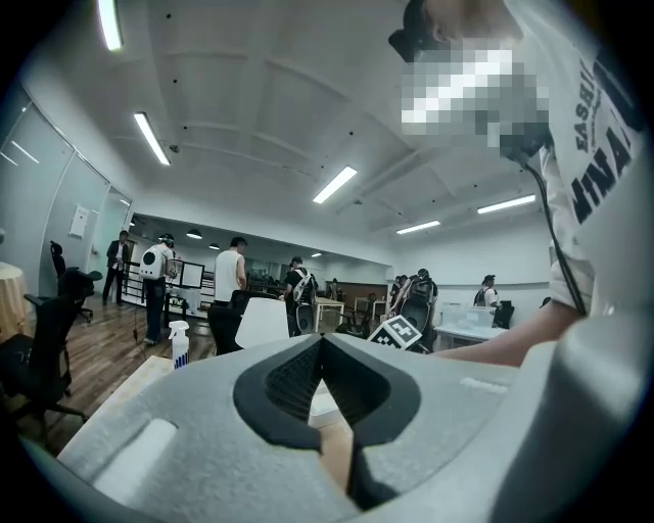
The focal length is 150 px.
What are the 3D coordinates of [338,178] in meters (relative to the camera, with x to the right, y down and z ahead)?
(0.225, -1.224, 2.176)

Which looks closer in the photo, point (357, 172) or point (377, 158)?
point (357, 172)

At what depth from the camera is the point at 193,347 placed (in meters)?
1.727

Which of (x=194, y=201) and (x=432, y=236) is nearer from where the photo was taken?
(x=194, y=201)

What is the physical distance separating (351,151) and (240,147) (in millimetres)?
2277

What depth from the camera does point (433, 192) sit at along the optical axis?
2987 mm

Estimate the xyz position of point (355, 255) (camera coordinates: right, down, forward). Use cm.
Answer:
(96.0, -9.7, 469.4)

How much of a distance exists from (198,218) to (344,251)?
3910mm

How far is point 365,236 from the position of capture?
495.1 cm

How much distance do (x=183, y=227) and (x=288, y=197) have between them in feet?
13.676

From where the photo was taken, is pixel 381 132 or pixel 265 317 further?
pixel 381 132

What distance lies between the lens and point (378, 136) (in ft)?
6.874

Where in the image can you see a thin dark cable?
[561, 256]

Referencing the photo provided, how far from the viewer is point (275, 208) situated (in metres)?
3.737

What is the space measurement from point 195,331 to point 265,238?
252.2 centimetres

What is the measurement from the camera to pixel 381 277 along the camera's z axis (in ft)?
17.490

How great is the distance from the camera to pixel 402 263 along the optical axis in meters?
5.113

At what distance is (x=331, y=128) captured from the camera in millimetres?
2132
